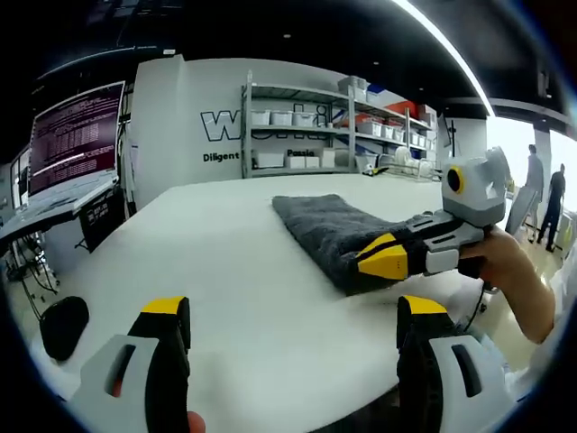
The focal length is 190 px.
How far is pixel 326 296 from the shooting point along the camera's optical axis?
19.0 cm

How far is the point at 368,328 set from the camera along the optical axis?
5.57 inches

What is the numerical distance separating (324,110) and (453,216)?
11.212 ft

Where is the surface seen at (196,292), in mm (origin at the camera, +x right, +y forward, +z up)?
(-110, 189, -89)

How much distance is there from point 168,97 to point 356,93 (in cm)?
287.0

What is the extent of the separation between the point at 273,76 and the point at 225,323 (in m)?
3.360

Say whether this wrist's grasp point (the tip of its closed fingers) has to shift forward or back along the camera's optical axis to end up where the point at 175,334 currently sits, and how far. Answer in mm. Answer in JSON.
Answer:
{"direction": "back", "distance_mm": 60}

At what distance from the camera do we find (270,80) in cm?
251.3

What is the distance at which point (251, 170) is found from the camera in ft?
7.989

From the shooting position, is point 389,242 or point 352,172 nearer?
point 389,242

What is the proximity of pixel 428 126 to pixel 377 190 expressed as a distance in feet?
15.167

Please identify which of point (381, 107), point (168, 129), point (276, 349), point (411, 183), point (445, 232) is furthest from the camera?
point (381, 107)

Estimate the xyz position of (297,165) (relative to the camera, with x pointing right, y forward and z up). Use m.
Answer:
(0.082, 2.693, 0.725)

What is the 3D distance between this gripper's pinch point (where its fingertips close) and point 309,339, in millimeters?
58

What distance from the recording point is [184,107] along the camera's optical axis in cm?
209.3

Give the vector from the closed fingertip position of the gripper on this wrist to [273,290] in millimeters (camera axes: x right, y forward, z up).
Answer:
(-18, 78, -32)

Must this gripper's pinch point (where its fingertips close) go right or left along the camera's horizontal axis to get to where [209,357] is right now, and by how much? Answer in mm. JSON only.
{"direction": "left", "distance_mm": 64}

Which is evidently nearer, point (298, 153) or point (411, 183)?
point (411, 183)

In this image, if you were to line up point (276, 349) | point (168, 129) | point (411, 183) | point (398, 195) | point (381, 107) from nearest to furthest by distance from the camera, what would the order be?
point (276, 349) → point (398, 195) → point (411, 183) → point (168, 129) → point (381, 107)

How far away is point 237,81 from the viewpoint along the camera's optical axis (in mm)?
2316

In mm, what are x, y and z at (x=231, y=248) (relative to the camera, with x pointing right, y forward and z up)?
(-99, 297, -53)

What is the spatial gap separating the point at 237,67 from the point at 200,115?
986 millimetres

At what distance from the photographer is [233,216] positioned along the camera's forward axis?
0.449 meters

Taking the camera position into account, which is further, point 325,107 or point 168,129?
point 325,107

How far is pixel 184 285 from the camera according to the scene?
199 mm

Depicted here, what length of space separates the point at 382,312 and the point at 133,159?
9.362 ft

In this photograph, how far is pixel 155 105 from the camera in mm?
1821
